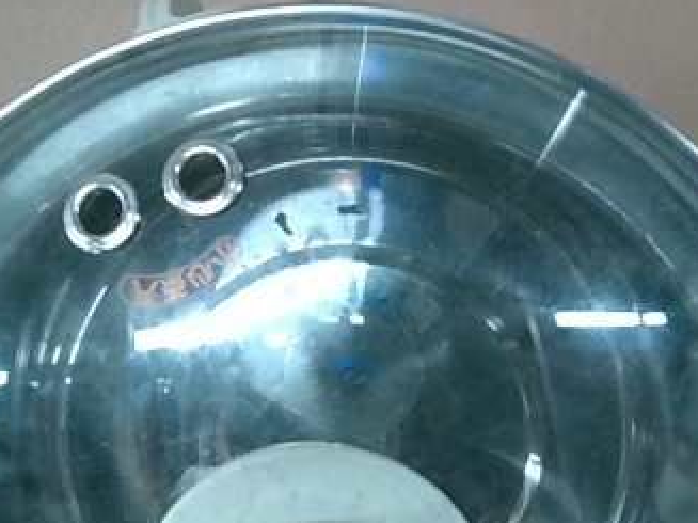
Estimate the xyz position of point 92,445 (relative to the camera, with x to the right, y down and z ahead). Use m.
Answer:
(-0.065, 0.046, 0.206)

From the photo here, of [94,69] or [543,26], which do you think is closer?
[94,69]

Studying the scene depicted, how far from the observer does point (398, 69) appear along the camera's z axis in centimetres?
18.3

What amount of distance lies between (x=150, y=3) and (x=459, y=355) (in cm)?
17.4

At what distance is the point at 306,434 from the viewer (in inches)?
8.07

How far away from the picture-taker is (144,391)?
20.5cm

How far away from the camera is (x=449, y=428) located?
0.682 feet

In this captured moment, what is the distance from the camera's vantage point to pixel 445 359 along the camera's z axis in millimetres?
206

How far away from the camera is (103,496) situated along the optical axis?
0.207 m

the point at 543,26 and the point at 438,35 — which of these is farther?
the point at 543,26

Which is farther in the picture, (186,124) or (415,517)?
(186,124)

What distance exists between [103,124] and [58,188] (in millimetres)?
18

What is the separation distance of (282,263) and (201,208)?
23 millimetres

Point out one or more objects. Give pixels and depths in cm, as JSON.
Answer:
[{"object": "lid", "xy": [334, 336], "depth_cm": 20.4}]

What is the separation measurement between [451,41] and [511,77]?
1.5 centimetres

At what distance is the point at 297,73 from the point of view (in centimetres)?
18.5

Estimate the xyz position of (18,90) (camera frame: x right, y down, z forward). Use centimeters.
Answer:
(-12.3, -6.3, 31.5)

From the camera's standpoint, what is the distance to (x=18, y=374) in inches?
7.88
